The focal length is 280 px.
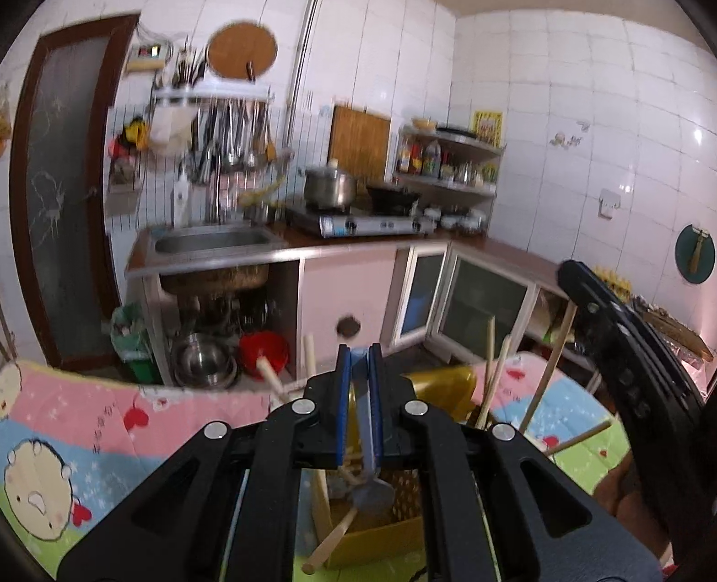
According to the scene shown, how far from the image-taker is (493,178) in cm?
170.0

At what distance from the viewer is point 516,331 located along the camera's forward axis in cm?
125.1

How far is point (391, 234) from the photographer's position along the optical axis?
1.33 metres

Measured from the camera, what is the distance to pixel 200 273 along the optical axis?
83.4cm

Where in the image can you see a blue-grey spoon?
(371, 493)

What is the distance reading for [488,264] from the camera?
1.33 meters

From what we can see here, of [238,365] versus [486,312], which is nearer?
[238,365]

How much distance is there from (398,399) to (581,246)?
1.88 meters

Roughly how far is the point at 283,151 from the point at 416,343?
1.33 meters

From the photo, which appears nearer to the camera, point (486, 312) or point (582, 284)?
point (582, 284)

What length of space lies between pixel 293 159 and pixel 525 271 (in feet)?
4.28

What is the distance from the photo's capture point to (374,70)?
1373 mm

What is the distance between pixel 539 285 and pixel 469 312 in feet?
1.49

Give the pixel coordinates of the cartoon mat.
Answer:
(84, 422)

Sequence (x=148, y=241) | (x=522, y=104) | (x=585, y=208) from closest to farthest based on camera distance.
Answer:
(x=148, y=241) < (x=585, y=208) < (x=522, y=104)

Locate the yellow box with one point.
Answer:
[386, 539]

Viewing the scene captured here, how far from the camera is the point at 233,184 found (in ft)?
3.88

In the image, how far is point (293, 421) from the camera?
72 millimetres

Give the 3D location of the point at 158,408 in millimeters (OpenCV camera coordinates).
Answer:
(-249, 148, 264)

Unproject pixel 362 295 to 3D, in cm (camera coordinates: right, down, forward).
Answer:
(1.7, 2.1, 132.3)
